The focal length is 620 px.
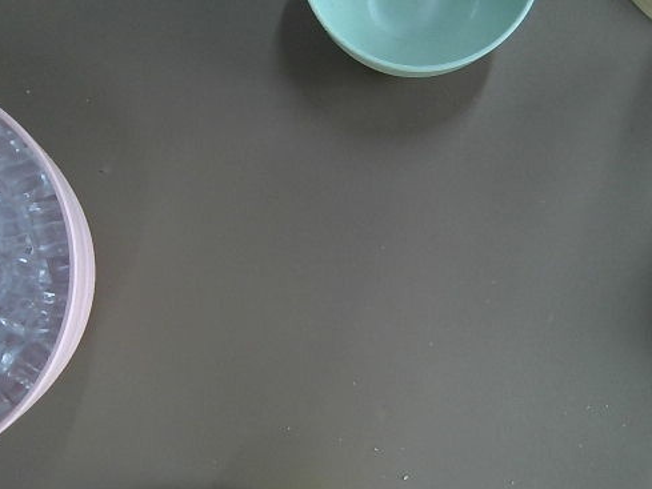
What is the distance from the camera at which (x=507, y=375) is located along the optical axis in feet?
1.243

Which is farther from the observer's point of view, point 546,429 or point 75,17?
point 75,17

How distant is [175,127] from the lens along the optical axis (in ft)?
1.318

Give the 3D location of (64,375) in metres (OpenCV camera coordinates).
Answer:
(-0.166, 0.083, 0.392)

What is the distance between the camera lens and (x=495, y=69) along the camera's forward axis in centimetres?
39.5

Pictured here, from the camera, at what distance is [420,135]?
39.4cm

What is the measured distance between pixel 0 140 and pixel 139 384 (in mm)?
164

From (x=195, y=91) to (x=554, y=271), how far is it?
0.837 ft

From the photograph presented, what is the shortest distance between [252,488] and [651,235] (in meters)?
0.295

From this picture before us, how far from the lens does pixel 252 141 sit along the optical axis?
0.399m

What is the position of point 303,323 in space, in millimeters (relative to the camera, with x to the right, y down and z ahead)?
(-14, 50, 388)

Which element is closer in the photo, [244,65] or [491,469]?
[491,469]

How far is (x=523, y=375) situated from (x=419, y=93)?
189mm

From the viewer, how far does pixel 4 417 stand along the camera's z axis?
296mm

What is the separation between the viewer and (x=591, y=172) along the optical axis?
38.7cm

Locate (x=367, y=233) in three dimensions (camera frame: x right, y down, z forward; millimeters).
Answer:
(26, -7, 390)

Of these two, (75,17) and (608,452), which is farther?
(75,17)

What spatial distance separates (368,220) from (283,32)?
0.134 m

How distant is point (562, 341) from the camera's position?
379 millimetres

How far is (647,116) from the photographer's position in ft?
1.274

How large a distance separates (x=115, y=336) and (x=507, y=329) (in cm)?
24.7
